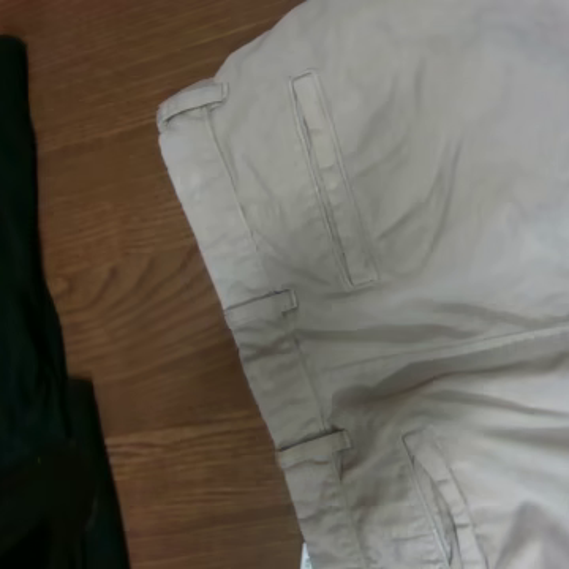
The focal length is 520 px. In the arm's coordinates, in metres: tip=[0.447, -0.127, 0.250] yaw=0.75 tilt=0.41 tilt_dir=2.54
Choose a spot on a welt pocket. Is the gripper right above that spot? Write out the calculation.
Welt pocket: at (343, 223)
Where the gripper would land: (367, 316)
Error right in the picture ≈ -0.017 m
Error up in the picture ≈ 0.064 m
Picture right, in the arm's axes = (cos(yaw), sin(yaw)) = (cos(0.75), sin(0.75)) = (0.732, 0.682)
Picture up, in the arm's axes = (-sin(yaw), cos(yaw)) = (-0.682, 0.732)
Move = error right * picture right + error up * picture up = -0.017 * (0.732, 0.682) + 0.064 * (-0.682, 0.732) = (-0.056, 0.035) m
Target = tip + move = (0.447, -0.127) + (-0.056, 0.035) = (0.391, -0.092) m
Length of the move = sqrt((-0.056)^2 + 0.035^2) = 0.066 m
Lined up (within 0.02 m)? 0.066 >= 0.02, so no
